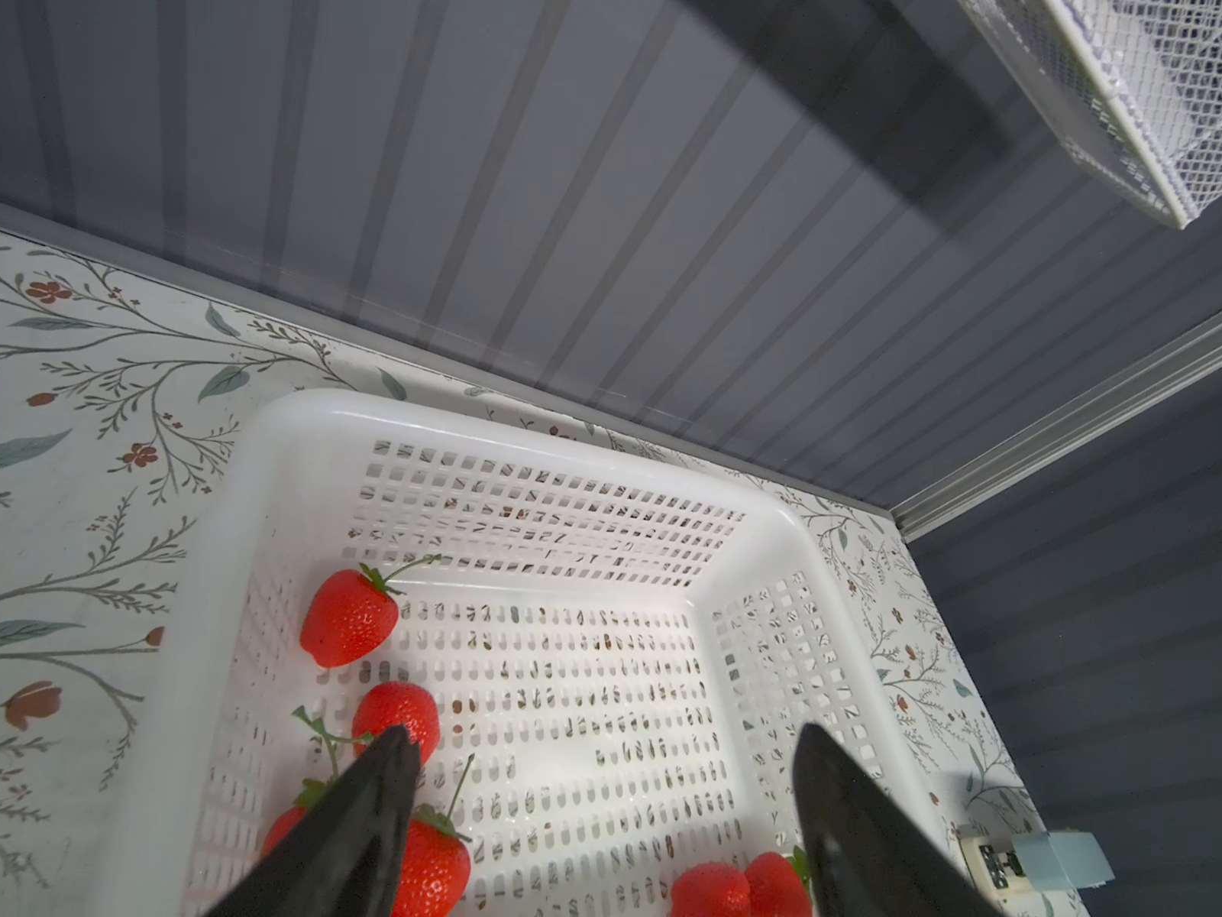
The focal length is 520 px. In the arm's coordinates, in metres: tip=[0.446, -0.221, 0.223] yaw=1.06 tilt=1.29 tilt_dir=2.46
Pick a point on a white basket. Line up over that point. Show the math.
White basket: pixel (628, 638)
Where the gripper would land: (357, 885)
Offset right in the picture: about 0.142 m
Offset up in the picture: about 0.138 m
Picture right, in the arm's axes = (cos(yaw), sin(yaw)) = (cos(1.06), sin(1.06)) = (0.489, 0.872)
Picture up, in the arm's axes = (-sin(yaw), cos(yaw)) = (-0.872, 0.489)
Move = offset right * picture right + offset up * picture up = 0.142 * (0.489, 0.872) + 0.138 * (-0.872, 0.489) = (-0.051, 0.191) m
Goal = tip + move = (0.446, -0.221) + (-0.051, 0.191) = (0.395, -0.030) m
Length of the move = sqrt((-0.051)^2 + 0.191^2) = 0.198 m
Lined up before the move (within 0.02 m)? 0.198 >= 0.02, so no
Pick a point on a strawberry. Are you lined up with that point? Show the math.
Strawberry: pixel (349, 625)
Where the gripper would land: (357, 885)
Offset right in the picture: about -0.039 m
Offset up in the picture: about 0.087 m
Picture right, in the arm's axes = (cos(yaw), sin(yaw)) = (cos(1.06), sin(1.06)) = (0.489, 0.872)
Picture up, in the arm's axes = (-sin(yaw), cos(yaw)) = (-0.872, 0.489)
Move = offset right * picture right + offset up * picture up = -0.039 * (0.489, 0.872) + 0.087 * (-0.872, 0.489) = (-0.095, 0.009) m
Goal = tip + move = (0.446, -0.221) + (-0.095, 0.009) = (0.351, -0.212) m
Length of the move = sqrt((-0.095)^2 + 0.009^2) = 0.095 m
Lined up (within 0.02 m)? 0.095 >= 0.02, so no
